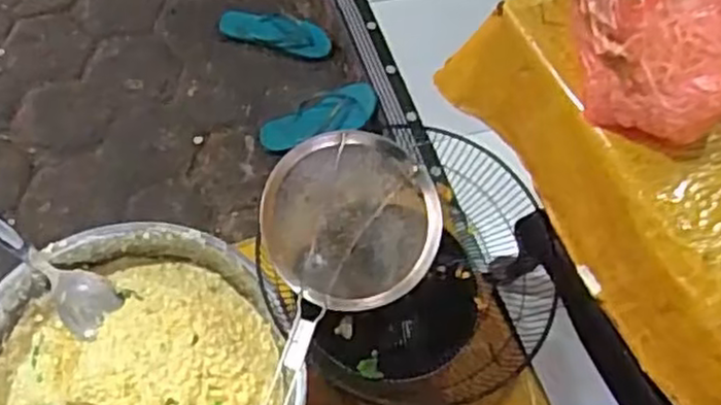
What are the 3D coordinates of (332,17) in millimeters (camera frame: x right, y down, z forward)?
(-67, -428, 1684)

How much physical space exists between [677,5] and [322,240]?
450 millimetres

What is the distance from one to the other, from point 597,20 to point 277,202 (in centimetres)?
40.6

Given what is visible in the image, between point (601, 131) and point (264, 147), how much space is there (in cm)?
84.7

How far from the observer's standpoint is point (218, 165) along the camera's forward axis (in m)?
1.51

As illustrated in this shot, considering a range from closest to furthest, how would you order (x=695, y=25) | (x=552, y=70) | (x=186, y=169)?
1. (x=695, y=25)
2. (x=552, y=70)
3. (x=186, y=169)

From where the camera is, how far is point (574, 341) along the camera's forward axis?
50.53 inches

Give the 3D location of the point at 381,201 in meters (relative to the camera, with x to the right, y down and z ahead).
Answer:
(0.025, -0.001, 0.933)

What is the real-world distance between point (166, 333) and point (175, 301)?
4.4 cm

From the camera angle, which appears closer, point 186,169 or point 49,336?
point 49,336

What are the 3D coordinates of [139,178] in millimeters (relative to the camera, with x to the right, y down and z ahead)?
(-444, -47, 1435)

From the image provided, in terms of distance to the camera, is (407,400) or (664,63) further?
(407,400)

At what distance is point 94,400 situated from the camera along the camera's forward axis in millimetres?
839

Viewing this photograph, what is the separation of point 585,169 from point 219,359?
47.7 centimetres

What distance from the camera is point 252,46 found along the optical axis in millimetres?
1642

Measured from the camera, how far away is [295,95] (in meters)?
1.58

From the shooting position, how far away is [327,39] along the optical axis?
164.8 cm

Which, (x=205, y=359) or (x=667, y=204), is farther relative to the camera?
(x=205, y=359)

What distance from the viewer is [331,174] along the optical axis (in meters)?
0.92

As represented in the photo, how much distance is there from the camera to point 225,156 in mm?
1530

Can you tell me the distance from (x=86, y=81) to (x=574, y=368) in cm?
111.5

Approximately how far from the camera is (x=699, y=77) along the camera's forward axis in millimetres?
700

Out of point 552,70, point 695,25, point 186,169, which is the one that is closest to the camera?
point 695,25
